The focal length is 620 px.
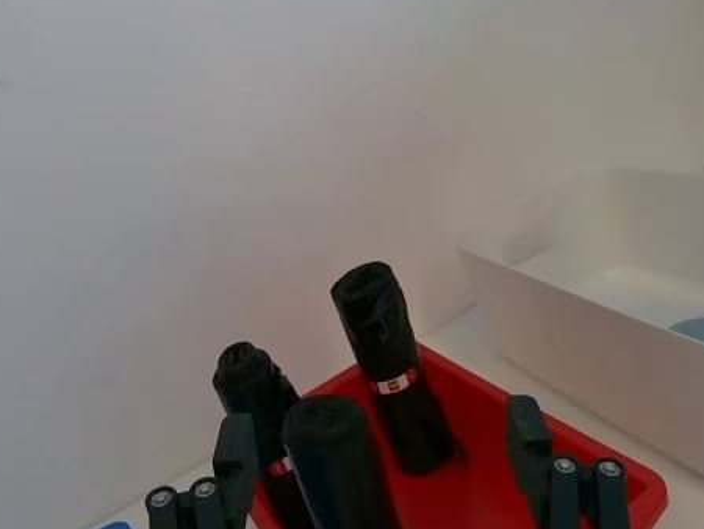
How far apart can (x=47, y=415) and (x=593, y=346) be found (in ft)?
1.330

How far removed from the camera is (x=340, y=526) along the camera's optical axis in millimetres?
295

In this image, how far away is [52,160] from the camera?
43.8cm

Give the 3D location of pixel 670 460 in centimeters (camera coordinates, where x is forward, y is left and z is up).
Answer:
(41.4, -21.1, -13.0)

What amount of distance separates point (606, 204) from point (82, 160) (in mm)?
472

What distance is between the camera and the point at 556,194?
597mm

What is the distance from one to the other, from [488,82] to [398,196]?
15.3 cm

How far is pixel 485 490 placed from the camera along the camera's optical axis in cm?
43.2

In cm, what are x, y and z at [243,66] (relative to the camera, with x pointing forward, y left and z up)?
(48.8, 8.8, 16.0)

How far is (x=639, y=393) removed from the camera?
403 mm

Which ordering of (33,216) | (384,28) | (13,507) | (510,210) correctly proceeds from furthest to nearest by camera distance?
(510,210), (384,28), (13,507), (33,216)

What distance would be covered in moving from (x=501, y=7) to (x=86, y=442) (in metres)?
0.545

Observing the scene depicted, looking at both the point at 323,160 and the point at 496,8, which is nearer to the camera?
the point at 323,160

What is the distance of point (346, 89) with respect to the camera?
1.761ft

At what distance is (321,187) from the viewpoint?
547 millimetres

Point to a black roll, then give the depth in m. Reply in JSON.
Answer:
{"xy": [344, 473], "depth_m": 0.285}

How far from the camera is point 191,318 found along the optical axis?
0.517 m

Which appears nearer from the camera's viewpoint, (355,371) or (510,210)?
(355,371)
